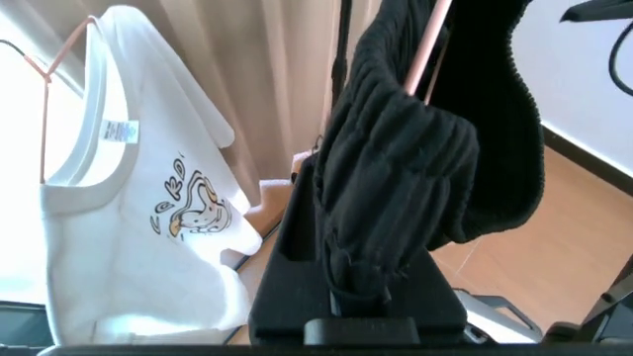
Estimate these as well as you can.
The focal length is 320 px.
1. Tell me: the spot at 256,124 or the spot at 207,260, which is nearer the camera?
the spot at 207,260
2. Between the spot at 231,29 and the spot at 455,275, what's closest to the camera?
the spot at 231,29
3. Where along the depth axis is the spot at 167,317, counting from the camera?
16.8 in
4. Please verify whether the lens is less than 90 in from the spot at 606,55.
yep
